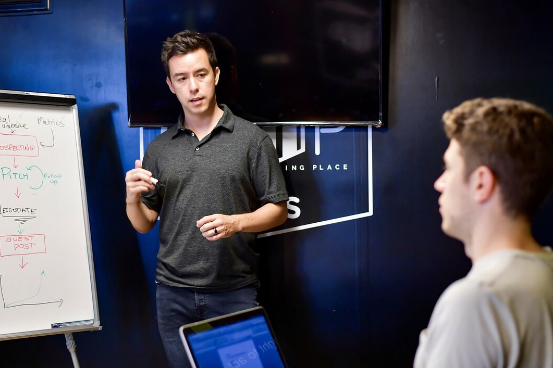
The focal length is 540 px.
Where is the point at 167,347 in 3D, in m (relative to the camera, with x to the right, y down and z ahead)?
(-0.51, 0.76, 2.48)

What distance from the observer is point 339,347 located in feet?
9.46

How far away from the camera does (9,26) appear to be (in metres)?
3.04

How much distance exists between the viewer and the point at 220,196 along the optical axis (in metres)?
2.45

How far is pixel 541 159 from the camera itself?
3.20ft

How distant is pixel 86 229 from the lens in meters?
2.65

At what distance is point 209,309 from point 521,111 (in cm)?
177

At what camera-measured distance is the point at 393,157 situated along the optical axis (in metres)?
2.83

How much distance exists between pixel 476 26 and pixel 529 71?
347 mm

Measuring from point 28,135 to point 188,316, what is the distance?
45.7 inches

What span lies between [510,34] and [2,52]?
8.95 ft

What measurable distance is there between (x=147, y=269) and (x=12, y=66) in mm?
1377

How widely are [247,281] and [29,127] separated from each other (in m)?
1.29

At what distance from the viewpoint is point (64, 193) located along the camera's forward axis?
2628 millimetres

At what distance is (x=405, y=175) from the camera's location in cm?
283

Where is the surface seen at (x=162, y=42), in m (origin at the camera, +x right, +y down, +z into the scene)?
(-0.60, -0.74, 2.85)

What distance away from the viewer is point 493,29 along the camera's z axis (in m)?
2.79

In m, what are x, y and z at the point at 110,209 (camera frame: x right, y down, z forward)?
(-0.93, 0.14, 3.00)
